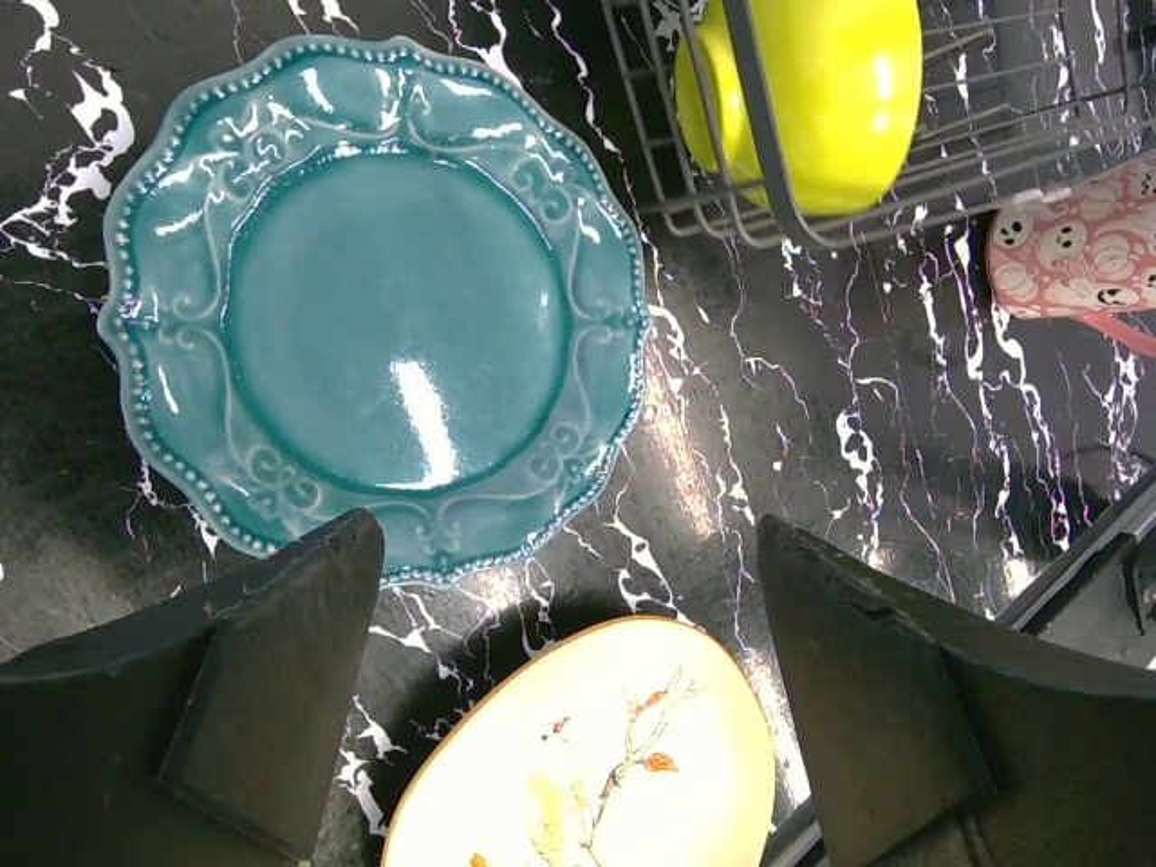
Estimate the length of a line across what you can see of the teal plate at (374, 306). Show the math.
Actual span ≈ 19.8 cm
Edge pixels: (111, 290), (645, 327)
Span in the image = √((645 - 111)² + (327 - 290)²) = 535 px
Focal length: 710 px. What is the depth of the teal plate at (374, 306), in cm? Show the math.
Distance from the camera = focal length · actual span / span in the image = 710 · 19.8 / 535 = 26.3 cm
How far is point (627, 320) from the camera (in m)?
0.310
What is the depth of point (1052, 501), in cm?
53.0
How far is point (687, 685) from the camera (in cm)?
34.8
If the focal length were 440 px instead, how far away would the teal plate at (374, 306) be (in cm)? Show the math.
Distance from the camera = focal length · actual span / span in the image = 440 · 19.8 / 535 = 16.3 cm
